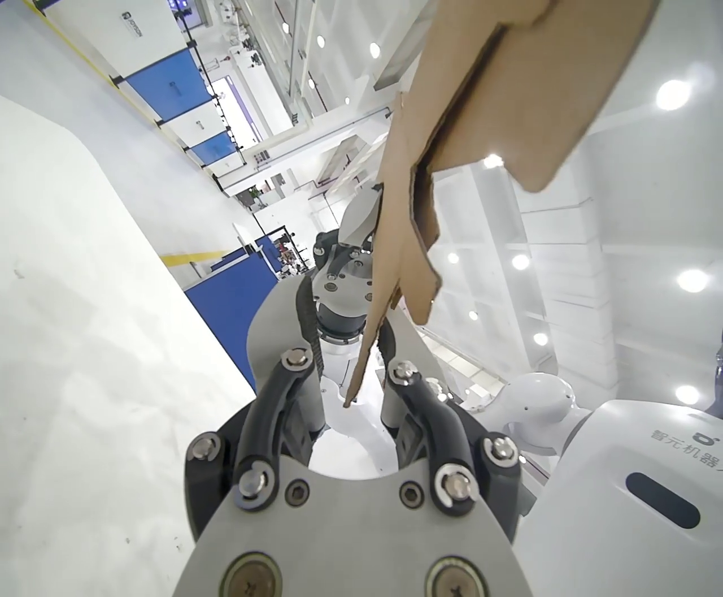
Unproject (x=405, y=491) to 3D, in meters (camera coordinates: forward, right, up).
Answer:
(0.061, 0.012, -0.043)

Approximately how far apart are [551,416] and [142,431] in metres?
0.57

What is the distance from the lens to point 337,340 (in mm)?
290

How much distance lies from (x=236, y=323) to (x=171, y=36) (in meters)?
3.93

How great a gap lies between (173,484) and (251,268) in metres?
0.88

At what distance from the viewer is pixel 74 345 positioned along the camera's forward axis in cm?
23.6

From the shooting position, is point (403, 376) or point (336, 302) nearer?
point (403, 376)

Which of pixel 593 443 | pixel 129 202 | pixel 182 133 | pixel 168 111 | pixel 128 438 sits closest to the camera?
pixel 128 438

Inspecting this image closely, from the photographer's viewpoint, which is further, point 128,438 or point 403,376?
point 128,438

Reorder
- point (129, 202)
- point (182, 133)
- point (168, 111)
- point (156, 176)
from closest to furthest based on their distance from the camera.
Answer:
point (129, 202) → point (156, 176) → point (168, 111) → point (182, 133)

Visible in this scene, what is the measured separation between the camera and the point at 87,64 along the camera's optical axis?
2422 millimetres

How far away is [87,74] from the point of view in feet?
7.51

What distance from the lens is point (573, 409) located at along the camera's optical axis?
1.417 feet

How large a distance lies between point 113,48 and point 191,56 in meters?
0.95

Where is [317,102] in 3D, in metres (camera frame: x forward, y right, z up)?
(6.245, -0.833, 4.839)

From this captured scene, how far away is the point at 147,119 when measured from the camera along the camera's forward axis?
11.814 feet

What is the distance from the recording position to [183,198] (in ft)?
11.35

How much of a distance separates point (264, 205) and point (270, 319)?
738.9 cm

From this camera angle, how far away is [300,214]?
684.4 cm

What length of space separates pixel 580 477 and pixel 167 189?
3.98 metres

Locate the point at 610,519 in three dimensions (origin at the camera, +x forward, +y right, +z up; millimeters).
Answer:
(252, 273, -225)

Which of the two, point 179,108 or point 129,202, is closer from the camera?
point 129,202

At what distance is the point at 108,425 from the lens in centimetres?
22.8
